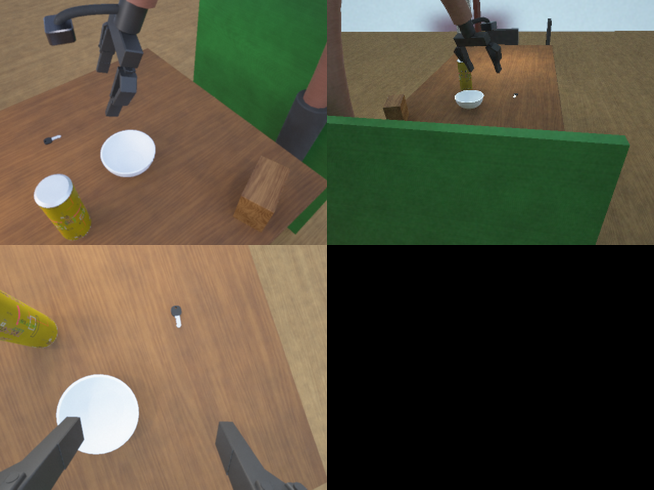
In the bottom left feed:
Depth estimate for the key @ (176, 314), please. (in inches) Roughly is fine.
11
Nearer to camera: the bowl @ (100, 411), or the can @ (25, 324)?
can
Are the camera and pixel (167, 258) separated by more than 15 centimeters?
yes
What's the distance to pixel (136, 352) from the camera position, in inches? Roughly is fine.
10
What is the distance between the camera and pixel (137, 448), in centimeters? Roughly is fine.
26
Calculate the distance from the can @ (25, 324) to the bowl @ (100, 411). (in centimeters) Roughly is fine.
15
